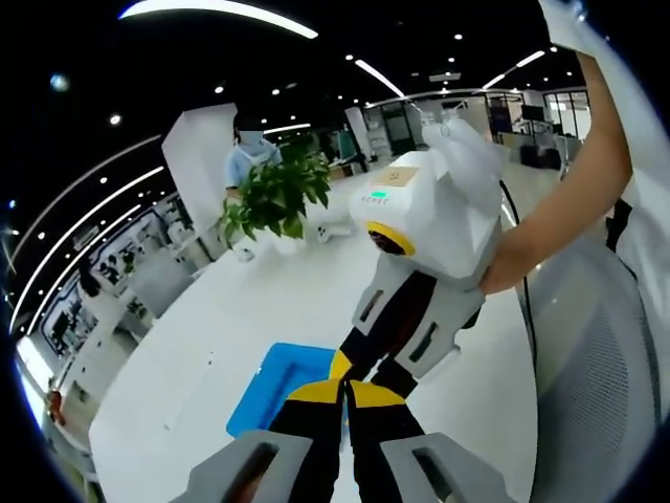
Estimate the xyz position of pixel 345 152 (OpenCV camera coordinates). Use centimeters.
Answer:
(-1.2, -95.5, 160.9)

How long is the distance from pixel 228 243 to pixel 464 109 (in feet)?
18.953

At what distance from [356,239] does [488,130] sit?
5578 mm

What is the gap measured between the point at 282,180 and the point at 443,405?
601 mm

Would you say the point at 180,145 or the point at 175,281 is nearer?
the point at 175,281

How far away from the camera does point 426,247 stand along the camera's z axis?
3.55 inches

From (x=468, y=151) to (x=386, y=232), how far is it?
0.052 meters

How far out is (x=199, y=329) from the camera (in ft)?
1.714

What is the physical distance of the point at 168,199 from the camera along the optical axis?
10.664 feet

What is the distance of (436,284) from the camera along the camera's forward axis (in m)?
0.129

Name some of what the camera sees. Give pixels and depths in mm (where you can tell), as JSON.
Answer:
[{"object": "mesh chair", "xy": [597, 356]}, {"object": "container", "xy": [273, 381], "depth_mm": 301}]

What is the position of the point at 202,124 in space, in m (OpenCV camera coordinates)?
(-1.980, -2.005, 2.043)

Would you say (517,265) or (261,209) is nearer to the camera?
(517,265)

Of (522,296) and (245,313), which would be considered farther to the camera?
(245,313)

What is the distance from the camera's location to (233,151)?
49.38 inches

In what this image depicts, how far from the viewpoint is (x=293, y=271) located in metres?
0.614

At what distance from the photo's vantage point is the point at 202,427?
0.852 feet

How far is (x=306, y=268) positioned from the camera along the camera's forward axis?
60.8cm
